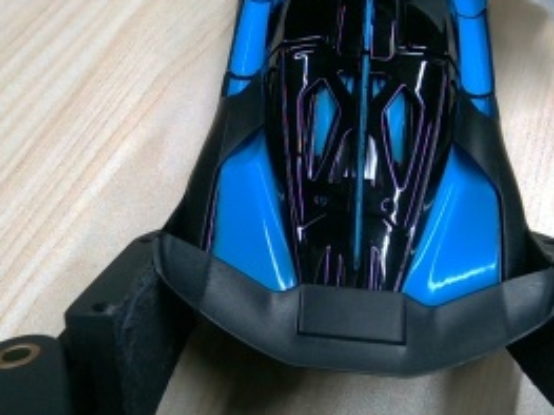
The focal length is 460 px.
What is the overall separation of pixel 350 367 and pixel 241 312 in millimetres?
18

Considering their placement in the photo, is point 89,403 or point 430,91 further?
point 430,91

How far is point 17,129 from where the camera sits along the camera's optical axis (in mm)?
136

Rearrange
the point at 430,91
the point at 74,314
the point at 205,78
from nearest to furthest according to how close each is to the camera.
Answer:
the point at 74,314 < the point at 430,91 < the point at 205,78

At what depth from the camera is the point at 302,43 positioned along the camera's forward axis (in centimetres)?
9.0

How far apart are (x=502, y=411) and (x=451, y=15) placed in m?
0.085

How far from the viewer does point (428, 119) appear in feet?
0.272

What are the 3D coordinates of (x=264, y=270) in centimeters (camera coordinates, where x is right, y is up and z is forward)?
(-0.2, -1.0, 7.5)

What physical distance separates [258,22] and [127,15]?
2.89 inches

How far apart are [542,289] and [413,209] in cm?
2.3

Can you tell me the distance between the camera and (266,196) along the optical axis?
0.265 feet

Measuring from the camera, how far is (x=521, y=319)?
66 mm

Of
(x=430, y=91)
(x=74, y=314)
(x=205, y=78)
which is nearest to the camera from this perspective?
(x=74, y=314)

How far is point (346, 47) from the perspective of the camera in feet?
0.285

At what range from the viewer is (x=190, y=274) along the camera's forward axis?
71 mm

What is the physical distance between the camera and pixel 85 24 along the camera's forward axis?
15.4cm

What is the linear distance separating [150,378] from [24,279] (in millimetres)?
61

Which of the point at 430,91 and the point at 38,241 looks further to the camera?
the point at 38,241

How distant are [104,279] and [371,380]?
2.40 inches

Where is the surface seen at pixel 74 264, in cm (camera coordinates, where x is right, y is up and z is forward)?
(-5.0, -1.4, 11.6)

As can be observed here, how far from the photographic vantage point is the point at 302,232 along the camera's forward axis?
0.078 meters

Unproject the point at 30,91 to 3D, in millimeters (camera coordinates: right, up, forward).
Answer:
(-74, 35, 143)

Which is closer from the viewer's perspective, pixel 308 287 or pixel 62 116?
pixel 308 287
